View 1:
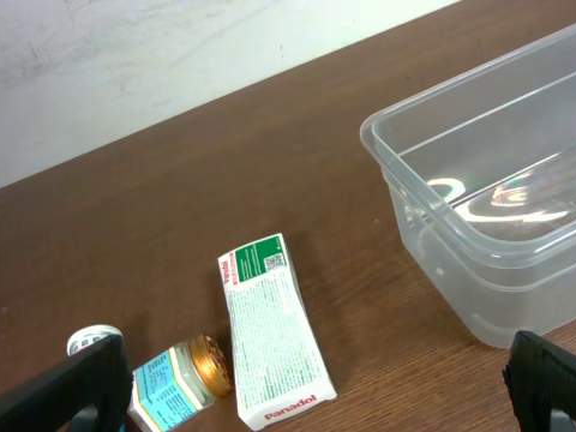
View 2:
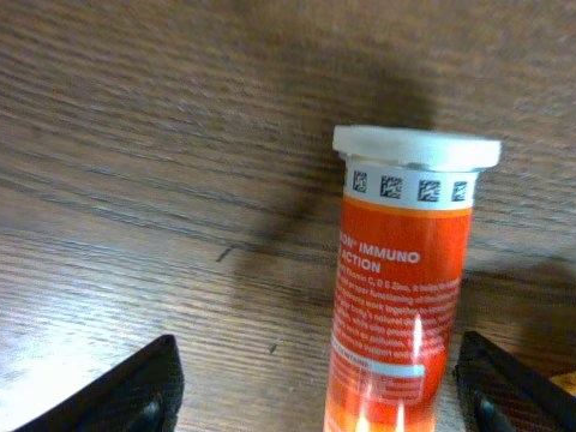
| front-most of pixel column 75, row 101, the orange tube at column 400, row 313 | The orange tube at column 400, row 313. |
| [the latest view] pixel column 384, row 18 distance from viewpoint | 9.5 cm. |
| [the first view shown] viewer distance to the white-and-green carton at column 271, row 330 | 22.9 cm. |
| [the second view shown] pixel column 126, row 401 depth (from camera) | 7.4 cm. |
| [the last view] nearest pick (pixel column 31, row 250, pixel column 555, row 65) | Pixel column 555, row 65. |
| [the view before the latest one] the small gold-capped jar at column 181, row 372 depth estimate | 21.6 cm. |
